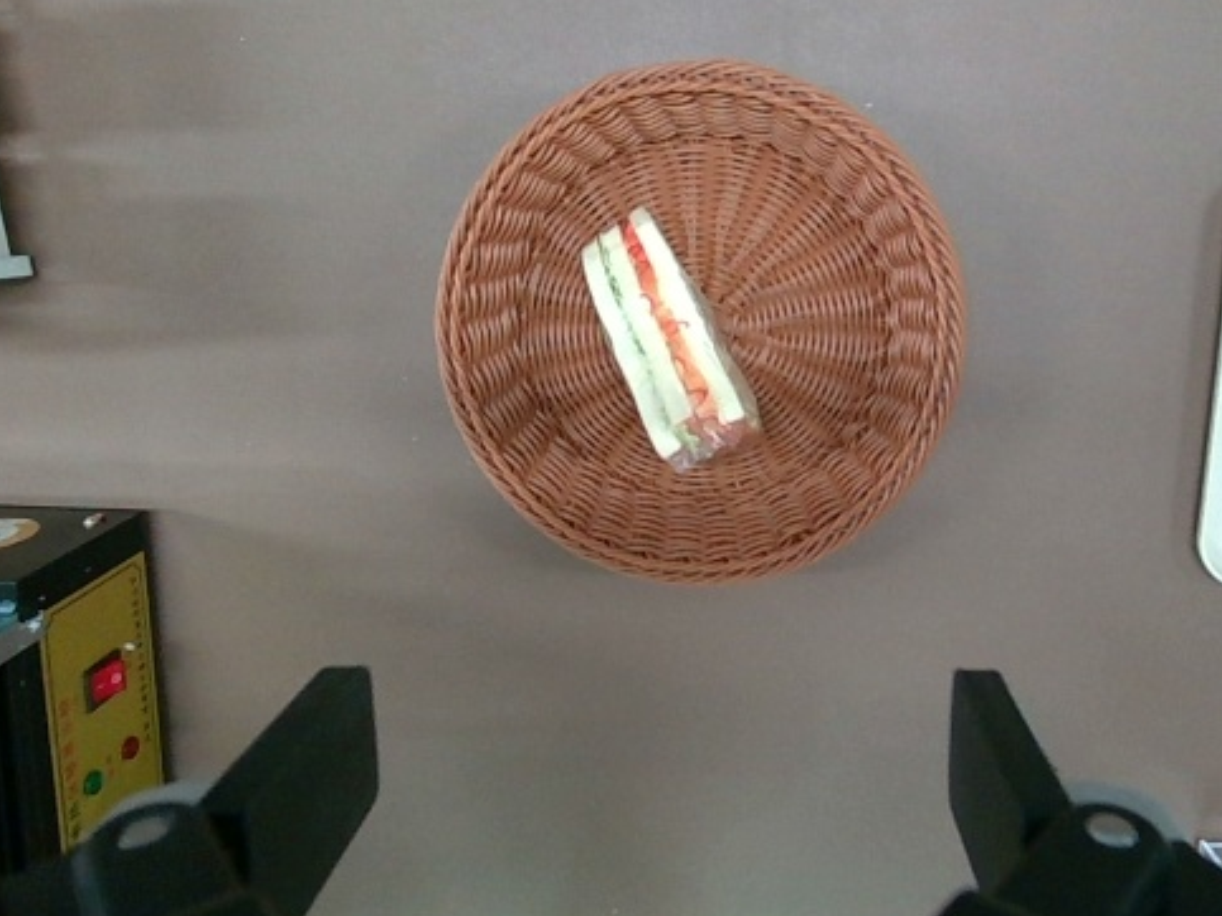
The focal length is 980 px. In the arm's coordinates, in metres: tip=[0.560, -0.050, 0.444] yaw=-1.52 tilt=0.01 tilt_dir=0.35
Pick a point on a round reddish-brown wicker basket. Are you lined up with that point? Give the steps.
Round reddish-brown wicker basket: pixel (864, 259)
Spot straight below the gripper: (717, 373)
Offset right in the picture ~ 0.085 m
Offset up in the picture ~ 0.051 m
Picture right, in the arm's axes = (cos(yaw), sin(yaw)) = (cos(-1.52), sin(-1.52)) = (0.051, -0.999)
Picture up, in the arm's axes = (-sin(yaw), cos(yaw)) = (0.999, 0.051)
Move = offset right * picture right + offset up * picture up = 0.085 * (0.051, -0.999) + 0.051 * (0.999, 0.051) = (0.055, -0.082) m
New position = tip + move = (0.560, -0.050) + (0.055, -0.082) = (0.615, -0.132) m
Distance to move = sqrt(0.055**2 + (-0.082)**2) = 0.099 m
Lined up (within 0.02 m)? 0.099 >= 0.02, so no
